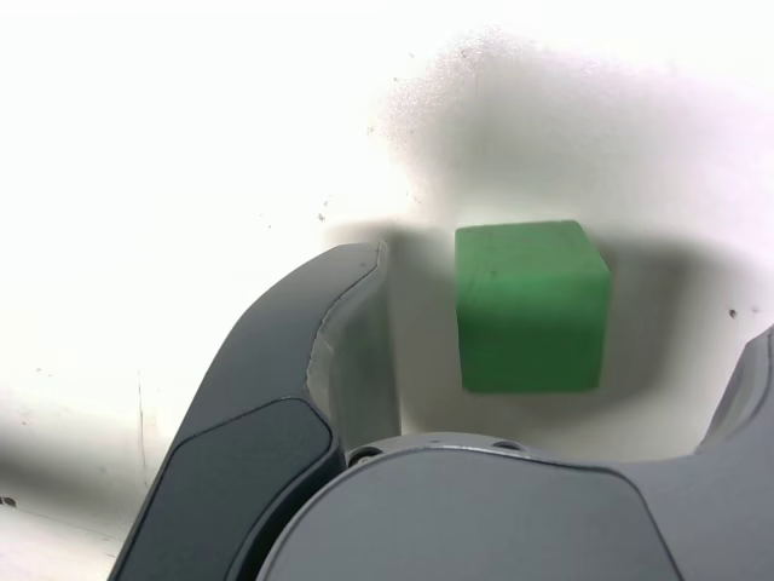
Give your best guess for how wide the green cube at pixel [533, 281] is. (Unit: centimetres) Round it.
Roughly 4 cm

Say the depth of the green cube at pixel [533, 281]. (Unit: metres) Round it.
Roughly 0.12 m

